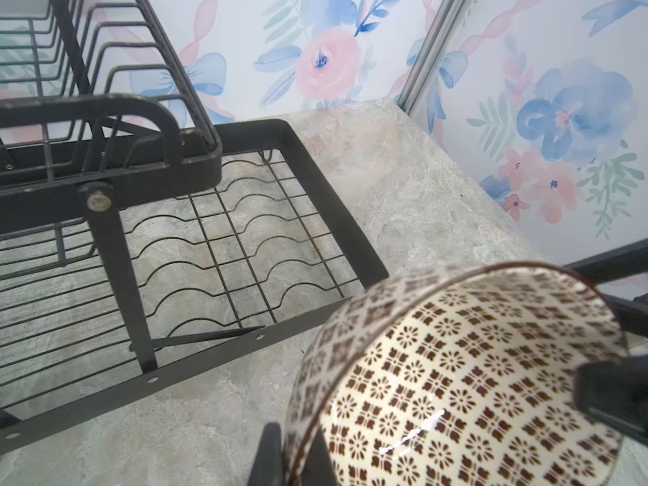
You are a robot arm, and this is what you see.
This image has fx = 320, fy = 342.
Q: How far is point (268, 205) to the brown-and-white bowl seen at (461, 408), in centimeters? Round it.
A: ~36 cm
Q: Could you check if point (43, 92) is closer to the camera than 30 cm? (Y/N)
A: N
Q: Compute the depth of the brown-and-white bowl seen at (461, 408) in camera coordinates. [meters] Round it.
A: ~0.14 m
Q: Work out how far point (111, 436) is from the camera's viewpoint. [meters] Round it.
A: ~0.26 m
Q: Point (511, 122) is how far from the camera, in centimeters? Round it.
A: ~64 cm
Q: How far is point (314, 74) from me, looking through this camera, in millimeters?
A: ~605 mm
